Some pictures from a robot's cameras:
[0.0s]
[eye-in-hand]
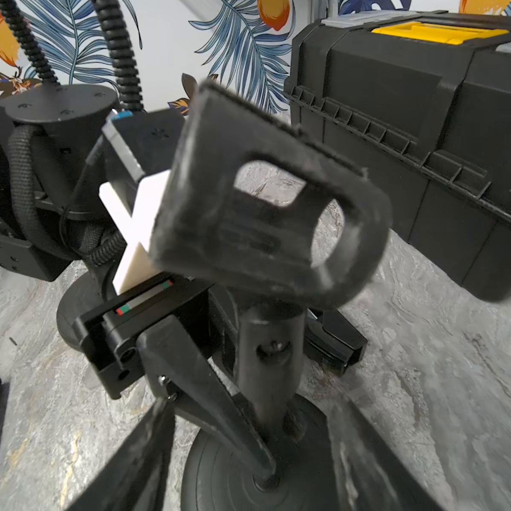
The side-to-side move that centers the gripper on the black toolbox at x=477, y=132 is 17.9 cm right.
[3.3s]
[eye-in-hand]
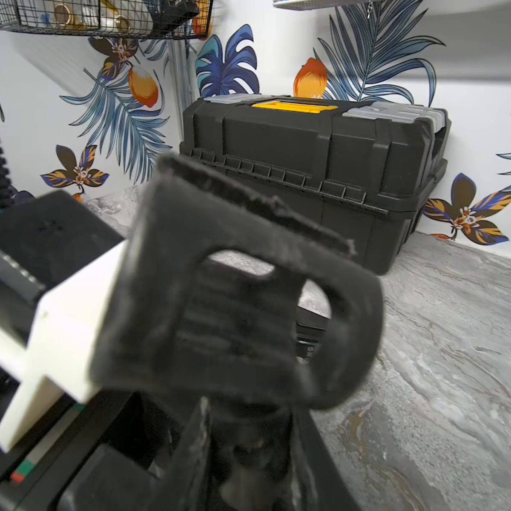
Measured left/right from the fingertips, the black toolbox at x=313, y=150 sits 7.6 cm right.
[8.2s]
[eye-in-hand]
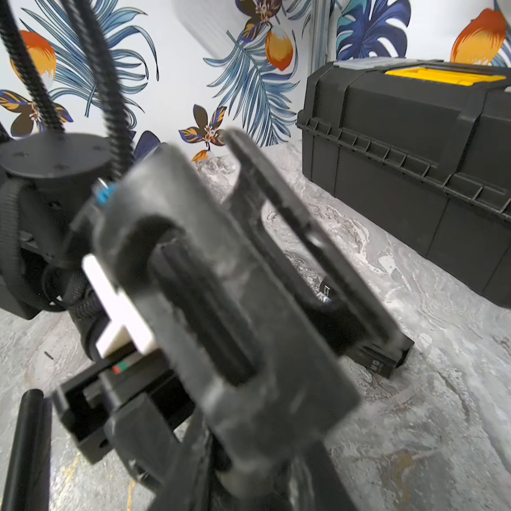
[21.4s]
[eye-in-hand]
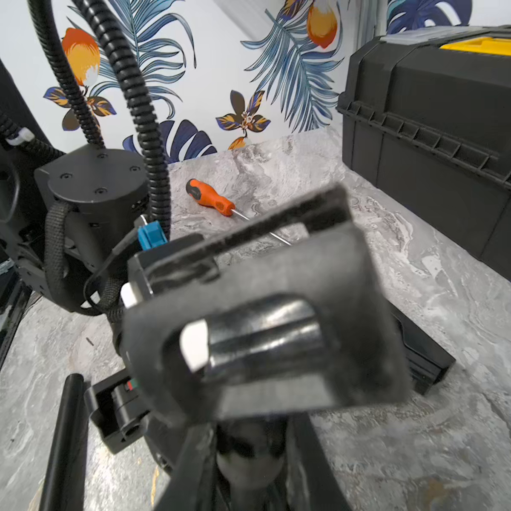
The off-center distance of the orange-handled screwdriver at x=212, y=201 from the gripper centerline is 7.2 cm left.
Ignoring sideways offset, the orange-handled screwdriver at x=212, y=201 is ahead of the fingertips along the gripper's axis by 39.3 cm.
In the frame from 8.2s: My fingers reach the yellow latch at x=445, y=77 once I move 22.8 cm right, 10.8 cm up and 33.3 cm forward.
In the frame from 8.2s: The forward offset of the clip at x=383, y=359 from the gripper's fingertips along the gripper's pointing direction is 12.1 cm.
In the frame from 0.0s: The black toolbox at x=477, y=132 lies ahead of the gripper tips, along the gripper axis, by 18.5 cm.
